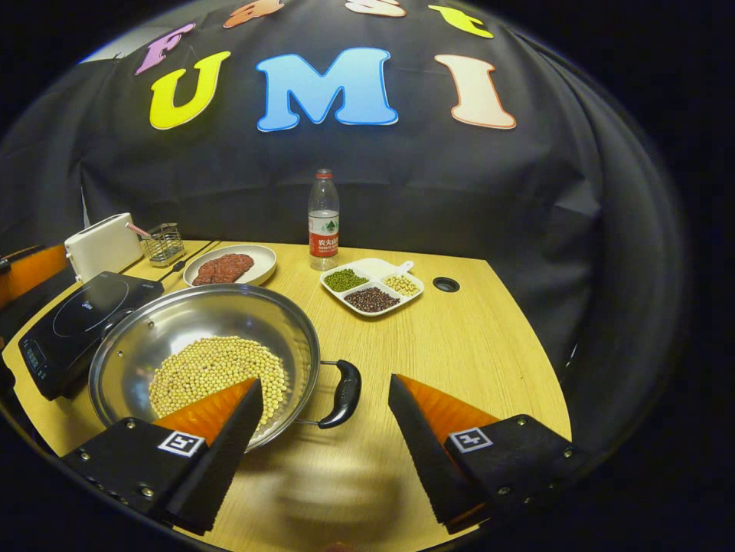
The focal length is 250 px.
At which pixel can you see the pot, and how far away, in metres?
(205, 349), 0.245 metres

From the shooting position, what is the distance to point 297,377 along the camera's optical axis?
0.22m

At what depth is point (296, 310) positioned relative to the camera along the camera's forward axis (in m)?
0.27

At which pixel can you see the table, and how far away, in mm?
[473, 360], 292 mm

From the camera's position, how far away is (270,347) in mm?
265

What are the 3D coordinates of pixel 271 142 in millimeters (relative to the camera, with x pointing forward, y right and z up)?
(483, -215, 372)

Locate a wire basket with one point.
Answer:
(164, 244)

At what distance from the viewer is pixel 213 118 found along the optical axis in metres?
0.43

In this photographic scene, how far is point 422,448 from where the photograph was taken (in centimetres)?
8.2

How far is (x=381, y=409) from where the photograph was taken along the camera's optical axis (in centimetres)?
22.6

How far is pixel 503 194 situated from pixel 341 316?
1.548 feet

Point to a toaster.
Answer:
[102,245]

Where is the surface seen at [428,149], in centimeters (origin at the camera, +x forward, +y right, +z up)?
(46.9, 14.8, 31.4)

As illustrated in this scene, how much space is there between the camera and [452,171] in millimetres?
482

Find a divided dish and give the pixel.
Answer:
(372,287)

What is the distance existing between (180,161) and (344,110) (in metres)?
0.50

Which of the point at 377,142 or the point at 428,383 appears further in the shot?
the point at 377,142

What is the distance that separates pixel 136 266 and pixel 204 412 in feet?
2.20

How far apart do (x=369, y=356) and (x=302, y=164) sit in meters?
0.49

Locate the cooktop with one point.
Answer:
(86, 318)

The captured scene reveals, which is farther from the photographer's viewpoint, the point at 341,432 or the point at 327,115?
the point at 327,115

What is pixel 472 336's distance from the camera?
33.5 cm

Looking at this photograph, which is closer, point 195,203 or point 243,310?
point 243,310
